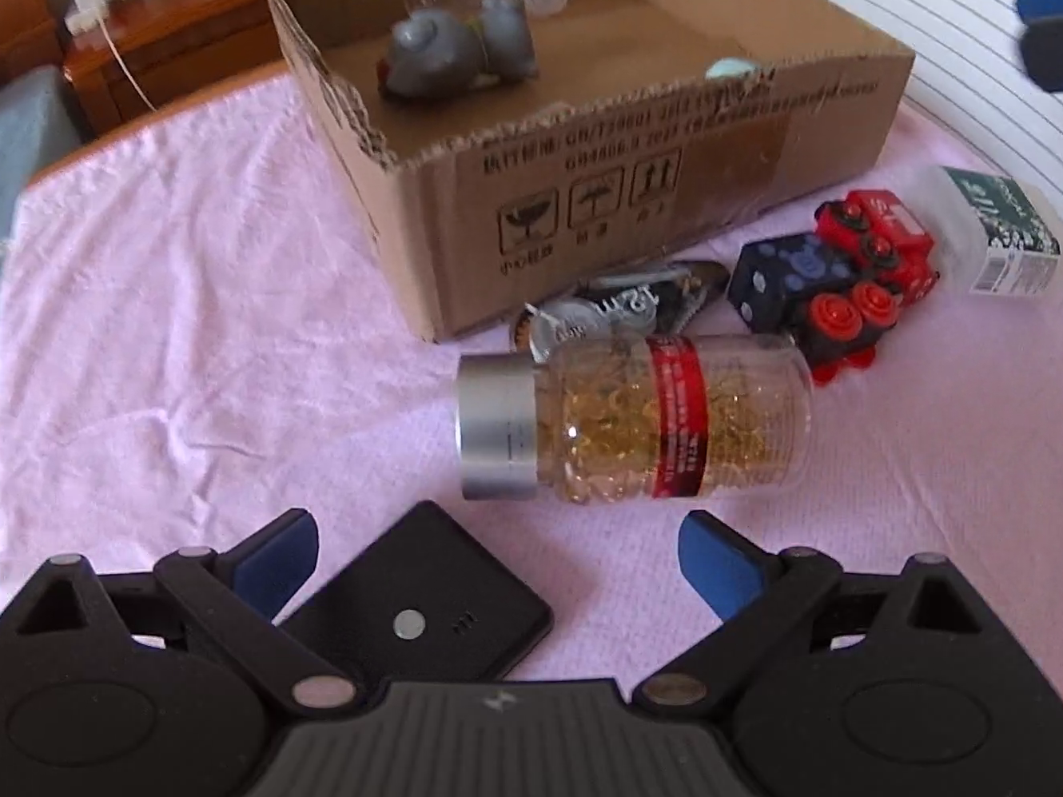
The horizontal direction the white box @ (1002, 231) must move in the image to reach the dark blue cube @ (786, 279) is left.
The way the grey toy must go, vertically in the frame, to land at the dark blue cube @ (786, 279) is down.
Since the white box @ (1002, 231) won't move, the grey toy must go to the right in the image to meet it.
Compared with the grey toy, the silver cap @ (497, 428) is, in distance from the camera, closer.
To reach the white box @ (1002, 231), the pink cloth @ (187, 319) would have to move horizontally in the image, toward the right.
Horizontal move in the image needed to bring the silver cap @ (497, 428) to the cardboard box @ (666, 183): right.
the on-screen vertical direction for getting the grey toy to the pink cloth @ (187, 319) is down
